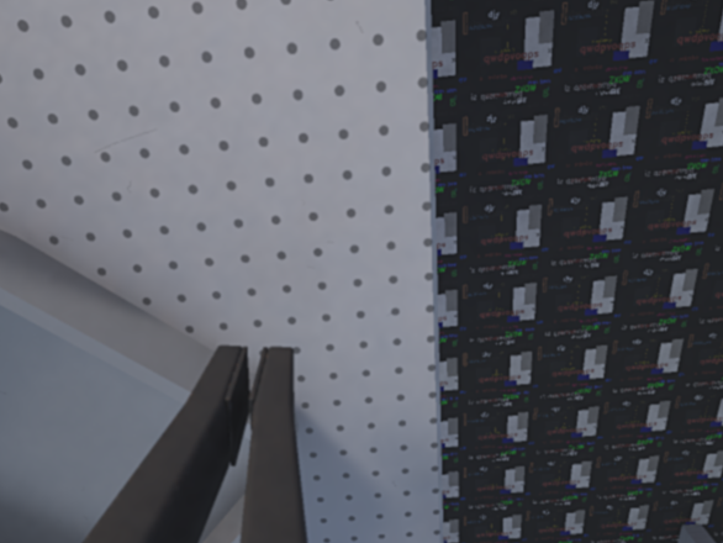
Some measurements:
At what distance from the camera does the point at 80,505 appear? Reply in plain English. Roughly 19.8 cm from the viewpoint.
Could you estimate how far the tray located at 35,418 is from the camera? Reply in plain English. Roughly 18.2 cm from the viewpoint.
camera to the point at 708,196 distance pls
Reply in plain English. Looks like 92.1 cm.
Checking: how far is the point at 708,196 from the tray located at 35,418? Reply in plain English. It comes to 108.3 cm.
